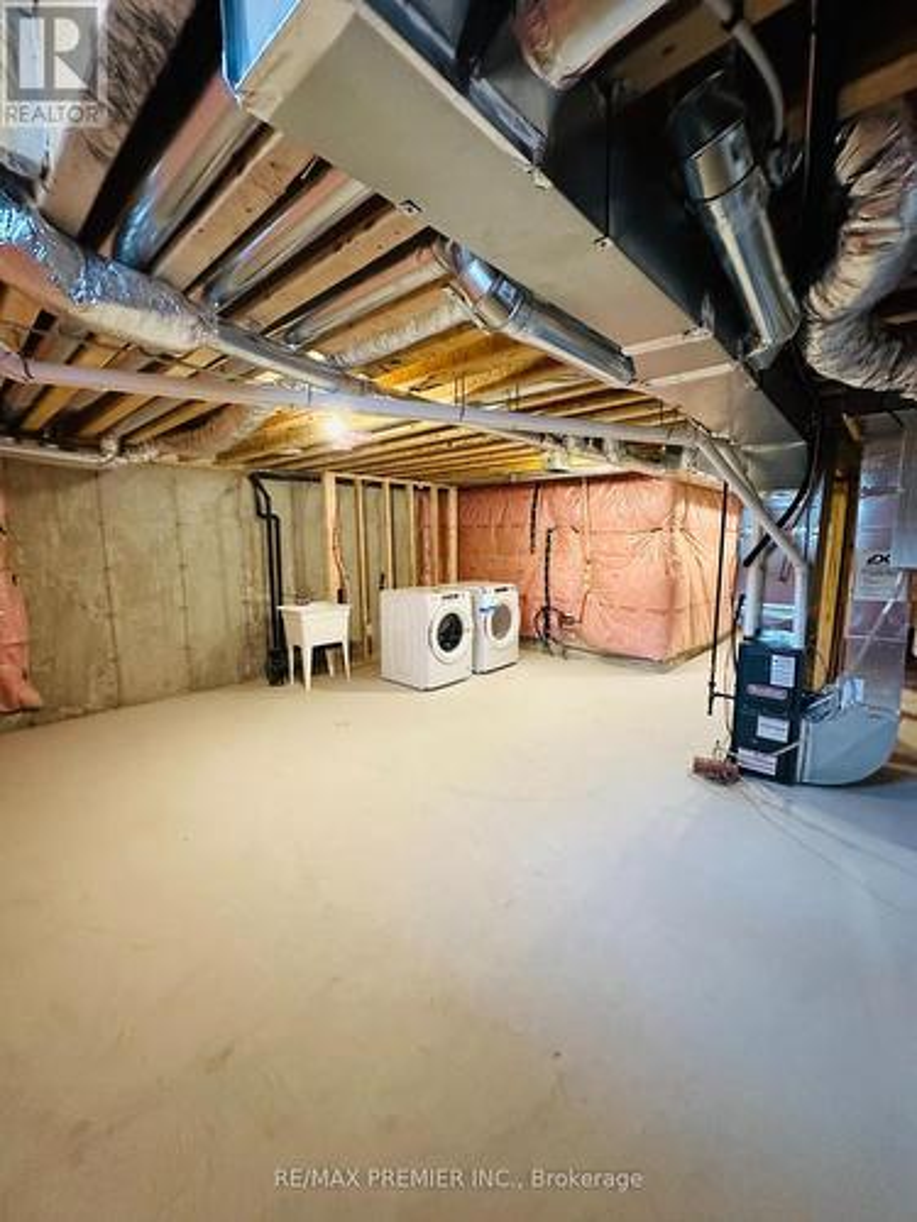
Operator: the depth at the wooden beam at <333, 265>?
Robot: 2.41 m.
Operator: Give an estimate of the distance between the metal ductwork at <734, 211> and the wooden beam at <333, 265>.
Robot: 1.42 m.
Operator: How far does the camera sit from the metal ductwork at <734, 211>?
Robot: 1.96 m.
